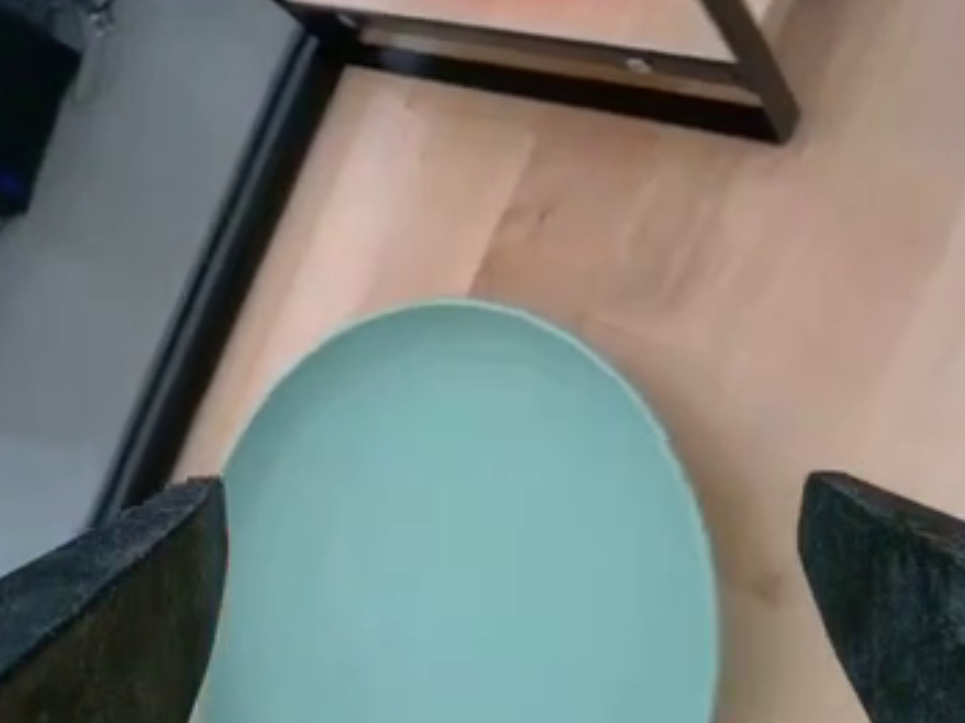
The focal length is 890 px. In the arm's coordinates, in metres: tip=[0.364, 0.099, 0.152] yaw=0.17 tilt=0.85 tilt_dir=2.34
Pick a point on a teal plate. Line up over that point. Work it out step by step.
Teal plate: pixel (471, 589)
Spot straight below the gripper: (801, 599)
Gap right in the picture ~ -0.103 m
Gap up in the picture ~ 0.008 m
Picture right, in the arm's axes = (cos(yaw), sin(yaw)) = (cos(0.17), sin(0.17)) = (0.986, 0.169)
Picture up, in the arm's axes = (-sin(yaw), cos(yaw)) = (-0.169, 0.986)
Move = gap right * picture right + gap up * picture up = -0.103 * (0.986, 0.169) + 0.008 * (-0.169, 0.986) = (-0.103, -0.010) m
Goal = tip + move = (0.364, 0.099) + (-0.103, -0.010) = (0.261, 0.089) m
Distance to move = sqrt((-0.103)**2 + (-0.010)**2) = 0.103 m
Lined up already (within 0.02 m)? 0.103 >= 0.02, so no
